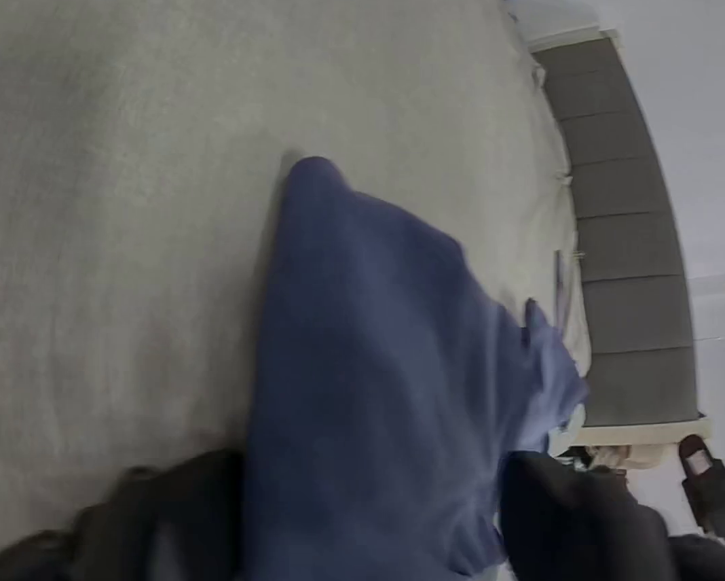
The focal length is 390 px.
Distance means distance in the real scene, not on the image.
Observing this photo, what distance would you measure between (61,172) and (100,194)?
0.011 metres

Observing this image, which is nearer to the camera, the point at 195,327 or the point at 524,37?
the point at 195,327

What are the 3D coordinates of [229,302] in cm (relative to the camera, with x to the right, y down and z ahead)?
(-3.7, 0.3, 10.4)

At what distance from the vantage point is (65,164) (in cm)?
6.5

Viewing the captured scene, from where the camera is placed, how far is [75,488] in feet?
0.200

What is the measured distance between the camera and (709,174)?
5.028 ft

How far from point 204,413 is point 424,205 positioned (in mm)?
168

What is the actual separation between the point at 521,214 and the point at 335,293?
40.5 cm

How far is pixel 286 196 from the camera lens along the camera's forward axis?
0.403 feet

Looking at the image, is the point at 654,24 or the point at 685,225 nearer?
the point at 654,24

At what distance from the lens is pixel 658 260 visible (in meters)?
0.689

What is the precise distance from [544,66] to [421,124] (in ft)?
3.500

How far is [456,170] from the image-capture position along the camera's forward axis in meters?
0.273

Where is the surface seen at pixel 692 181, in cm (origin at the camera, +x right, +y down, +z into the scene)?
(191.9, -63.3, 163.7)

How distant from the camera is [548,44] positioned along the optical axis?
0.986 meters

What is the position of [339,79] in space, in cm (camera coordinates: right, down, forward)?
(-1.1, -9.3, 15.4)

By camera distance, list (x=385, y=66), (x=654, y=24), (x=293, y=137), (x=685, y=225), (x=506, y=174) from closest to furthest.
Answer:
(x=293, y=137) → (x=385, y=66) → (x=506, y=174) → (x=654, y=24) → (x=685, y=225)

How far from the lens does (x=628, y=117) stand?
0.789 m

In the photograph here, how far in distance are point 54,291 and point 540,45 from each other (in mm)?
1391

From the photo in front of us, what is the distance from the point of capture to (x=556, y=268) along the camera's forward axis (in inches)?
26.61

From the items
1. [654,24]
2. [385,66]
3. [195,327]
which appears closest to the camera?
[195,327]

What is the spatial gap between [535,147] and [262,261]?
0.655 meters
